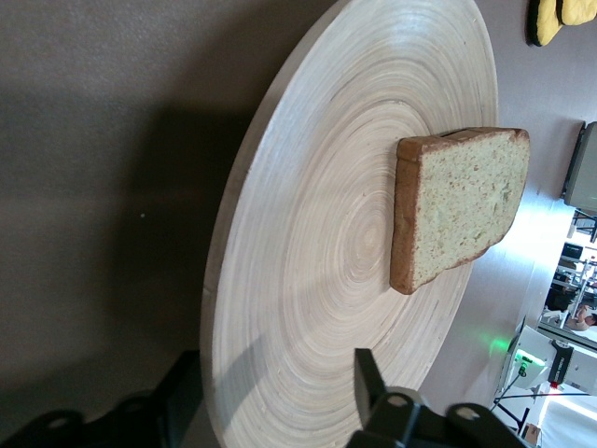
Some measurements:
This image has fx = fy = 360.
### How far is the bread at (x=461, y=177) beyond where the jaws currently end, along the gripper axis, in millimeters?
106 millimeters ahead.

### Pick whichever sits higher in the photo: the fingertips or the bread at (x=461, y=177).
The bread at (x=461, y=177) is higher in the photo.

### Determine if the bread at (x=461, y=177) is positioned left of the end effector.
no

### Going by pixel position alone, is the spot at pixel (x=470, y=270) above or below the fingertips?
The spot at pixel (x=470, y=270) appears above the fingertips in the image.

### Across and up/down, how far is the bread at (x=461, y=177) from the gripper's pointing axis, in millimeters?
Move 126 millimeters right and 90 millimeters up.

